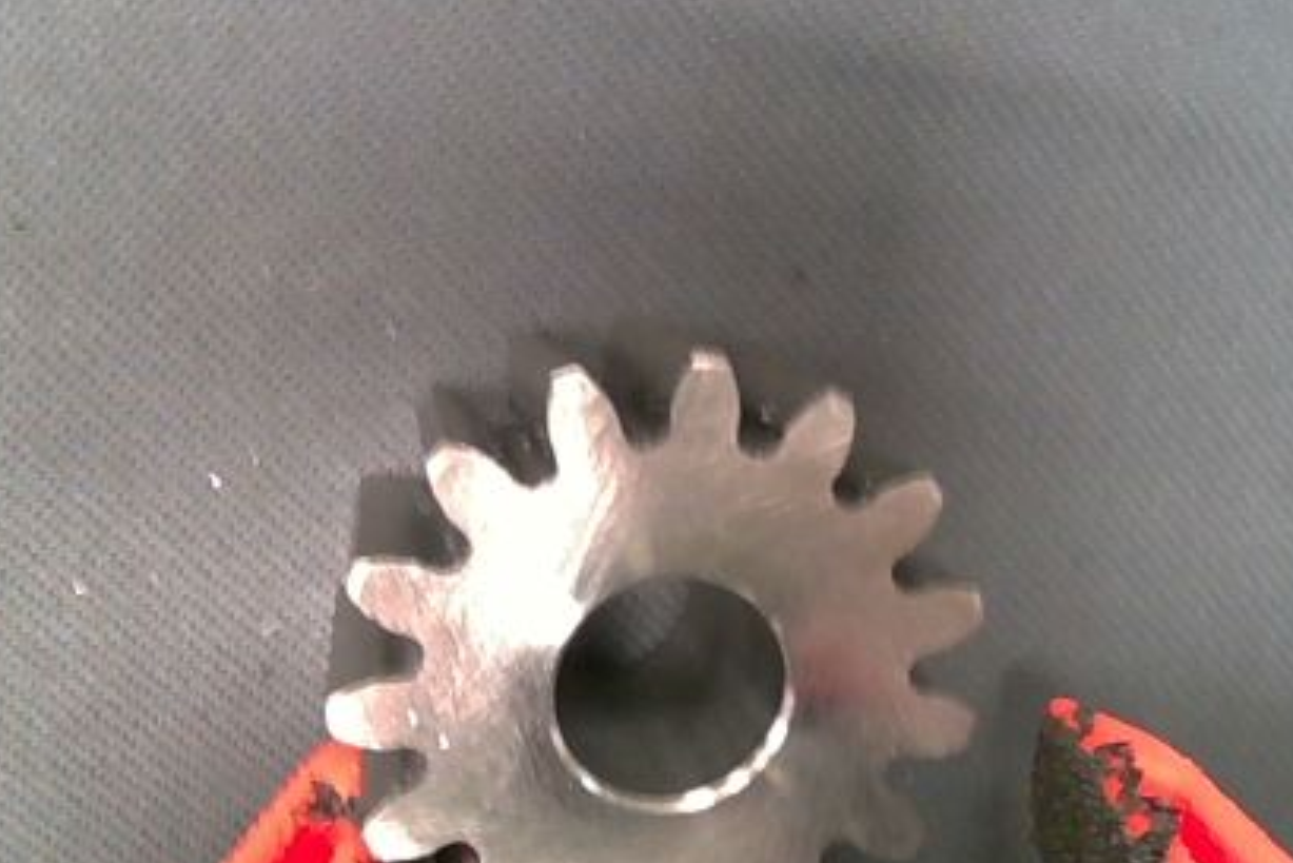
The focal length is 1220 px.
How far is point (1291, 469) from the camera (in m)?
0.12
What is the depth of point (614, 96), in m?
0.10
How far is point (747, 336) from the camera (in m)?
0.10
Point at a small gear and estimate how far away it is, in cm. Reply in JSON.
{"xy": [700, 507], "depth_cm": 7.6}
